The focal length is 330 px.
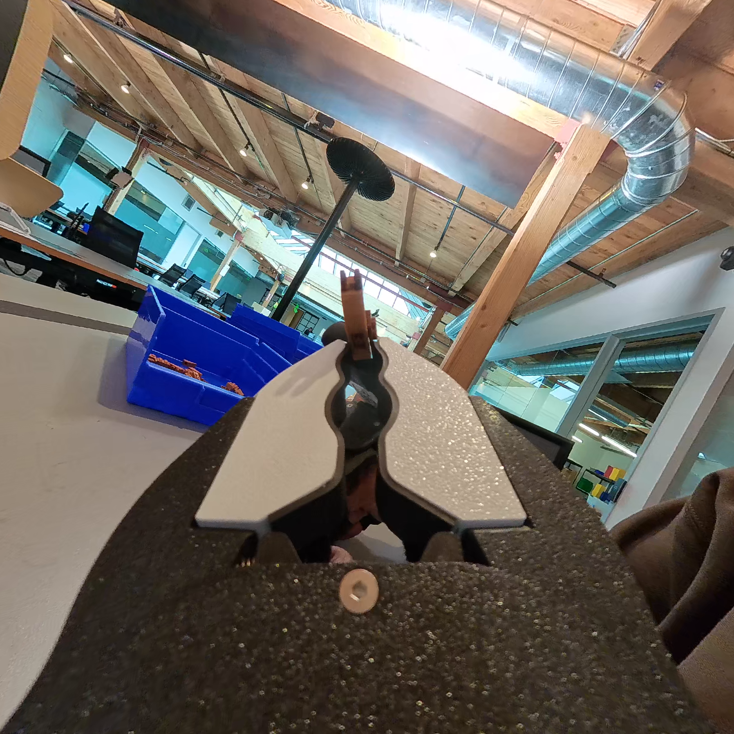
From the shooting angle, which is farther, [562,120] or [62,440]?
[562,120]

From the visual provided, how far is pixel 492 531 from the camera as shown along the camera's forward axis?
0.205 feet

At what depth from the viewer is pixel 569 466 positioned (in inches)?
163.30

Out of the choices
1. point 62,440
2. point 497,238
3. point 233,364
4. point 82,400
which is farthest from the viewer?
point 497,238

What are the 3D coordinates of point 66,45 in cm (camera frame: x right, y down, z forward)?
(-450.2, -479.9, 482.7)

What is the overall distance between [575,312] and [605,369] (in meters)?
1.181

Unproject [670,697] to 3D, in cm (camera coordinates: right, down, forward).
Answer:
(3.9, 4.3, 4.3)

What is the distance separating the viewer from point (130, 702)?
0.039 metres

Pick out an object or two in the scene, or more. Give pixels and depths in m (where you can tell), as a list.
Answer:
- blue bin (207, 369)
- tabletop (46, 399): 0.271 m

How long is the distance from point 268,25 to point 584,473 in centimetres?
510.9

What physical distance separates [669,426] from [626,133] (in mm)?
1611

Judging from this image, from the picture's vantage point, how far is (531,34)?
153.8 cm

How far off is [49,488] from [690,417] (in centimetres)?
262.3

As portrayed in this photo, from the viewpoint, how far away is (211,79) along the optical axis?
3.650 meters

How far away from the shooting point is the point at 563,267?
4195mm

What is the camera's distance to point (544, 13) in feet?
6.383

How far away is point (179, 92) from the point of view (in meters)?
4.633

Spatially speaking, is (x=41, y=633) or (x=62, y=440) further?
(x=62, y=440)
